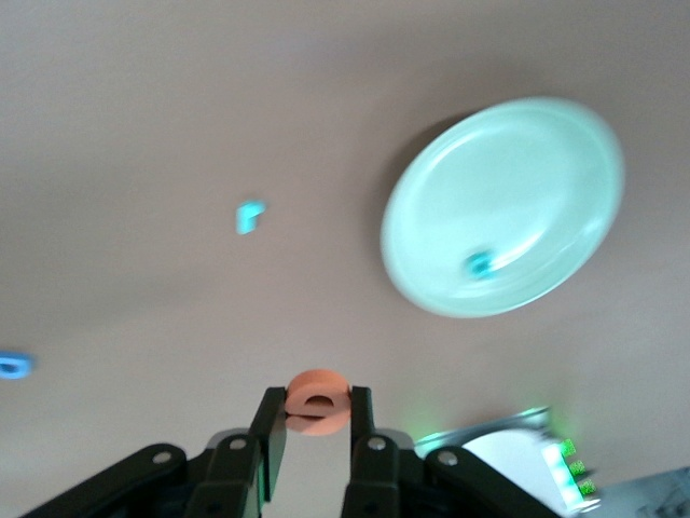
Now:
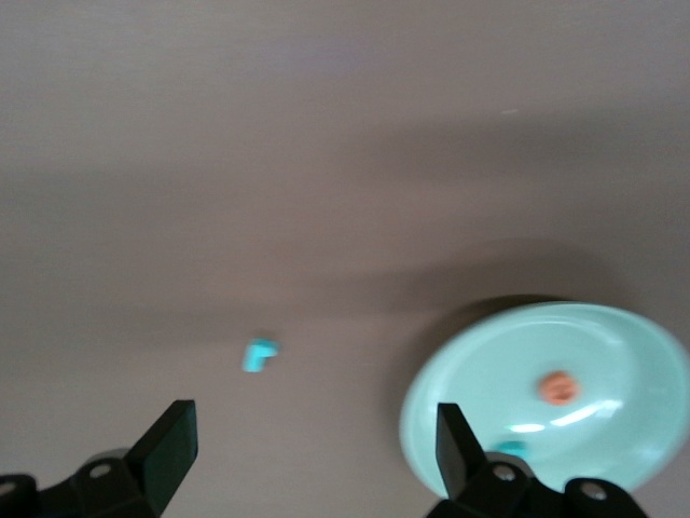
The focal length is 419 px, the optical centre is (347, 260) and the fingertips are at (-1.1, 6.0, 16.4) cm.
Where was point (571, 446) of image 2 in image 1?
[536, 240]
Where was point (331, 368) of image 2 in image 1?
[315, 214]
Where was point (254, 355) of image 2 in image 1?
[245, 216]
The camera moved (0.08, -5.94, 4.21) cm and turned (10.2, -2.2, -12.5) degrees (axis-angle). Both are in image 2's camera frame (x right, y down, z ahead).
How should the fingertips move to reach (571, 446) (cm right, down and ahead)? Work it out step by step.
In image 1: (536, 240)
Lens distortion: small
With the camera's turn undone = (536, 240) rotated by (-10.2, 2.2, 12.5) degrees = (550, 360)
Shift in y = 360 - 446 = -86 px
Pixels from centre = 360 - 260 = 100 px
Depth = (focal length * move down - pixels from centre * move ahead) / shift = (419 * (-5.94) - 100 * 4.21) / (-86) = (-2488.86 - 421) / (-86) = -2909.86 / (-86) = 33.8 cm
Right of the camera ~ 18.3 cm
Down from the camera ~ 15.2 cm
Offset = (right, down, depth) - fingertips = (18.3, 15.2, 33.8) - (-1.1, 6.0, 16.4) = (19.4, 9.2, 17.4) cm
Between the fingers? no
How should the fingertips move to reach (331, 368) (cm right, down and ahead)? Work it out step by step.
In image 1: (315, 214)
Lens distortion: small
With the camera's turn undone = (315, 214) rotated by (-10.2, 2.2, 12.5) degrees = (334, 284)
Shift in y = 284 - 368 = -84 px
Pixels from centre = 284 - 260 = 24 px
Depth = (focal length * move down - pixels from centre * move ahead) / shift = (419 * (-5.94) - 24 * 4.21) / (-84) = (-2488.86 - 101.04) / (-84) = -2589.9 / (-84) = 30.8 cm
Right of the camera = (x - centre x) * depth / focal length = (331 - 347) * 30.8 / 419 = -1.2 cm
Down from the camera = (y - centre y) * depth / focal length = (368 - 260) * 30.8 / 419 = 7.9 cm
Offset = (right, down, depth) - fingertips = (-1.2, 7.9, 30.8) - (-1.1, 6.0, 16.4) = (-0.1, 1.9, 14.4) cm
Between the fingers? no
